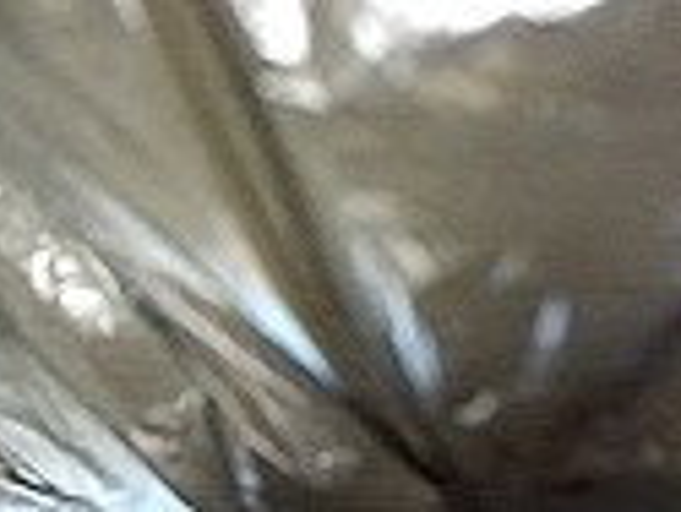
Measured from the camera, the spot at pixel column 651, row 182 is 3 inches away.
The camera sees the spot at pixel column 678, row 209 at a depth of 3 inches.
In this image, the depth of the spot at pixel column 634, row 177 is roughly 3 inches.
